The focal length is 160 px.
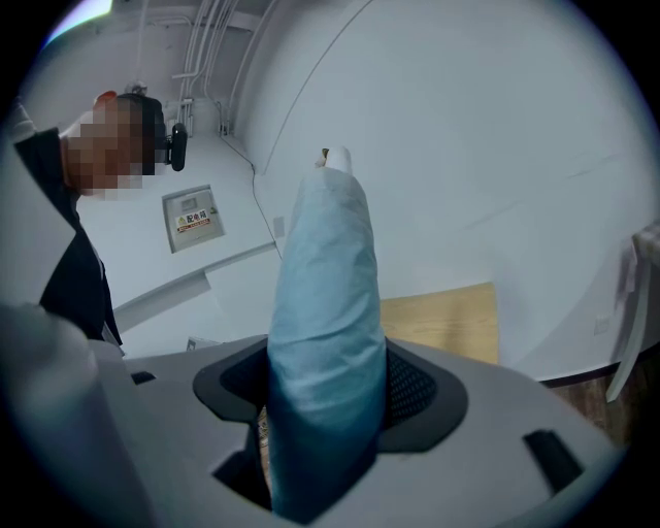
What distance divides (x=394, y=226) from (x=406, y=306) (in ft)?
1.234

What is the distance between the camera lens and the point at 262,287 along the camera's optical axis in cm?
125.4

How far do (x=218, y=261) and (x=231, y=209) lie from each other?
50.9cm

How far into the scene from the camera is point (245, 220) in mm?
1306

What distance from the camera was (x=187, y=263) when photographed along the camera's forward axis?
0.932m

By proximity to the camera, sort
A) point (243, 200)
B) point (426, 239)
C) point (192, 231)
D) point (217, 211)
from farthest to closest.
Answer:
1. point (243, 200)
2. point (217, 211)
3. point (192, 231)
4. point (426, 239)

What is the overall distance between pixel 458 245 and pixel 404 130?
51.7 centimetres

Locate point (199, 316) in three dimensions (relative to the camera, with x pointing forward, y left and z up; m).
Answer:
(0.953, 1.028, -0.429)

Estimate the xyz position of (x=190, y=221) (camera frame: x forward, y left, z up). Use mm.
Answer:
(1045, 1224, 343)

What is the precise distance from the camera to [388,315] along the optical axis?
26.28 inches

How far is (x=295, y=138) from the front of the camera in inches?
36.24

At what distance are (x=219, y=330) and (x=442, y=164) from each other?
5.524ft

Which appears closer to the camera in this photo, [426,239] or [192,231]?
[426,239]

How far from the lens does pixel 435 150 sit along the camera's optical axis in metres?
0.447

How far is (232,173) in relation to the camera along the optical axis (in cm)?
133.7

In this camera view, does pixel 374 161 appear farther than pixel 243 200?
No

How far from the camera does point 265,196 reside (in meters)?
1.388

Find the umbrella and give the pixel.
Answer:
(325, 310)
